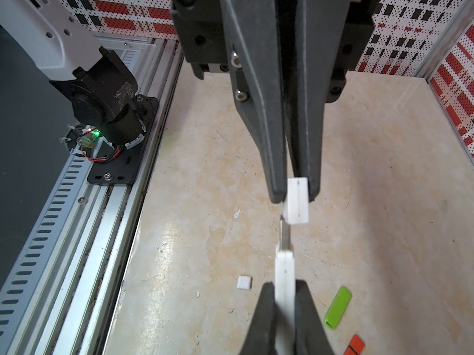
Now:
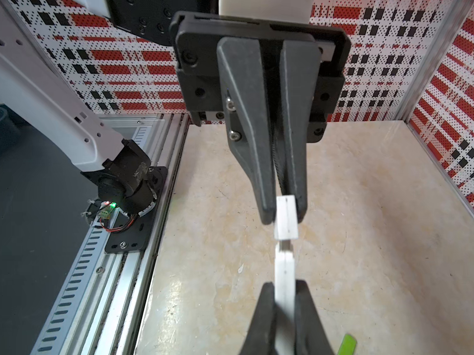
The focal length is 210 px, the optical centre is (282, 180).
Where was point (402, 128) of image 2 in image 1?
[422, 87]
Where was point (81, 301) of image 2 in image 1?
[62, 229]
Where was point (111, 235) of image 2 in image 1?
[94, 165]
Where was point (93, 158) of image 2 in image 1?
[61, 62]
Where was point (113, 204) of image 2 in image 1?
[96, 132]
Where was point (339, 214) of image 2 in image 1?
[346, 169]
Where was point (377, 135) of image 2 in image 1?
[394, 91]
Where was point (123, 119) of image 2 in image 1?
[107, 38]
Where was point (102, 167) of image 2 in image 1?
[73, 76]
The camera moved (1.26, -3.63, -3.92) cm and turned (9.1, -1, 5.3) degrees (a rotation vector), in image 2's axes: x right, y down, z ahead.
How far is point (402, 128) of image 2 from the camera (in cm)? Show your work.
In image 1: (422, 87)
Lens distortion: small, but non-square pixels can throw off triangulation
Estimated depth ~ 70.0 cm
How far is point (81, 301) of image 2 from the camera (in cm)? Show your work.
In image 1: (62, 229)
Lens distortion: small, but non-square pixels can throw off triangulation
Estimated depth ~ 34.9 cm
